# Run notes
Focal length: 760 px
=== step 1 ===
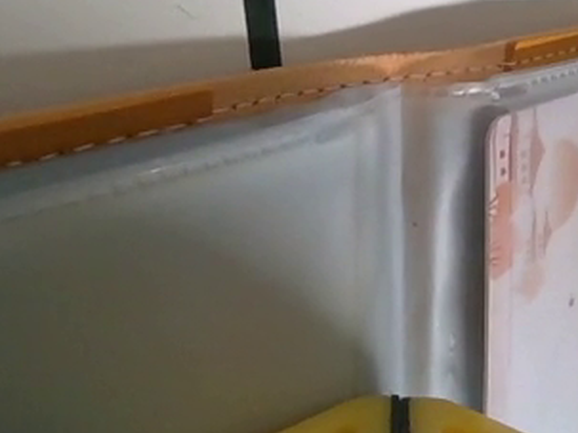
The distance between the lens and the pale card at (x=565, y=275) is 11cm.
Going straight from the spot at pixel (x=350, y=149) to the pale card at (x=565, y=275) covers 5cm.
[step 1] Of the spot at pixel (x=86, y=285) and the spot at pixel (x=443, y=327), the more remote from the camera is the spot at pixel (x=443, y=327).
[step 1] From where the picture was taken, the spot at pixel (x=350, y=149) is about 8cm away.
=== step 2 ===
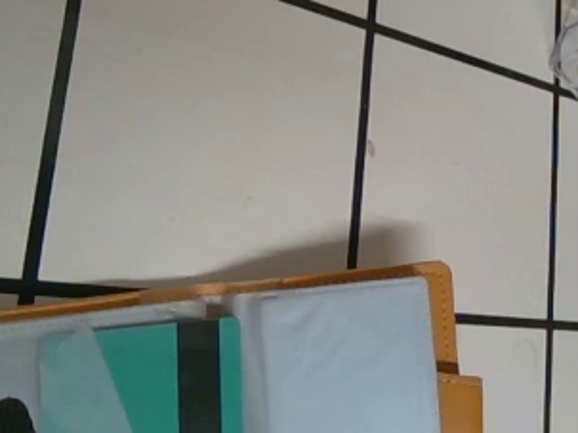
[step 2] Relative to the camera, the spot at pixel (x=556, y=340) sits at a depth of 30cm.
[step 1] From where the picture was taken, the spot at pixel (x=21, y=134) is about 7cm away.
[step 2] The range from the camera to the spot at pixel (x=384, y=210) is 26cm.
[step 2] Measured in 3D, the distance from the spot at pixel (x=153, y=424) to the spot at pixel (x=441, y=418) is 9cm.
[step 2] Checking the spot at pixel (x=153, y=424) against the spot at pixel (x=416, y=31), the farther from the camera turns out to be the spot at pixel (x=416, y=31).
